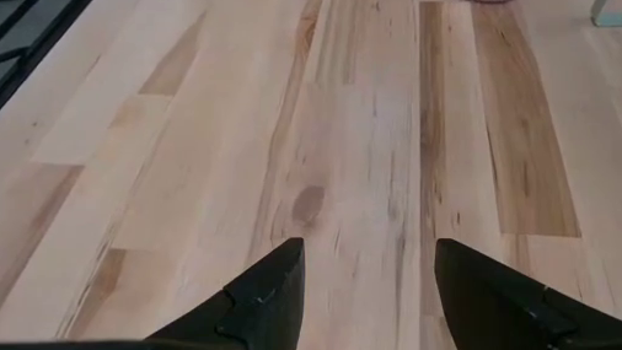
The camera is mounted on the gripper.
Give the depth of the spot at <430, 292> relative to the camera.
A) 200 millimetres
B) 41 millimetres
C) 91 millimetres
A
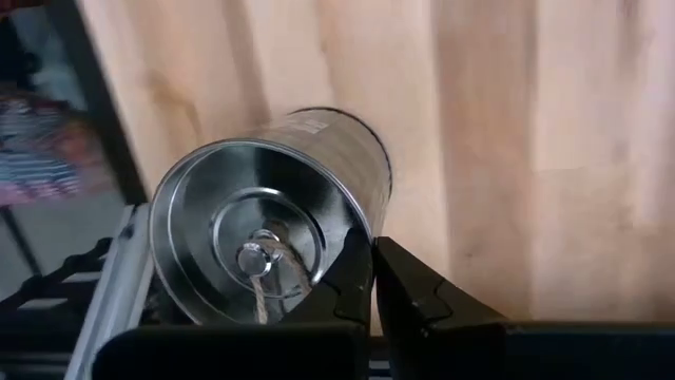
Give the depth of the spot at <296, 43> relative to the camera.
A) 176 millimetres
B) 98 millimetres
A
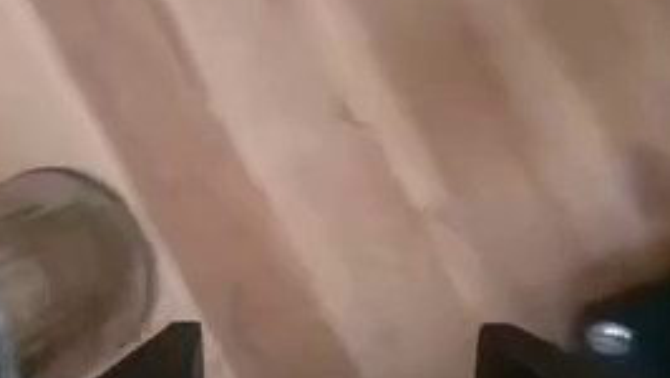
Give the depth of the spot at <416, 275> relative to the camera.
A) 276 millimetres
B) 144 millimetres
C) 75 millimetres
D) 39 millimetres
A
